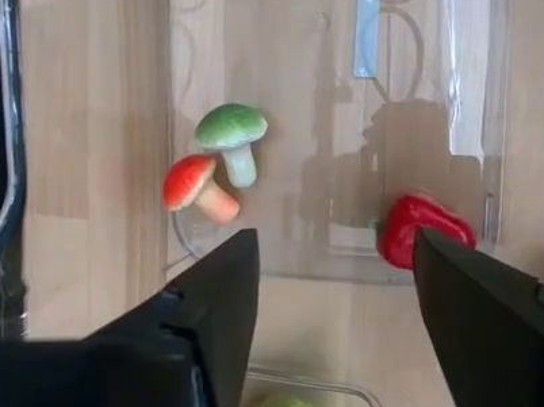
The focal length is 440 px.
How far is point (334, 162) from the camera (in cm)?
19.3
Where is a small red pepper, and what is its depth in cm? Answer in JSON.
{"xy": [416, 212], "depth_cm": 16.1}
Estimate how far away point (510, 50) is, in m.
0.173
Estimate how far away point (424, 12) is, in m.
0.179
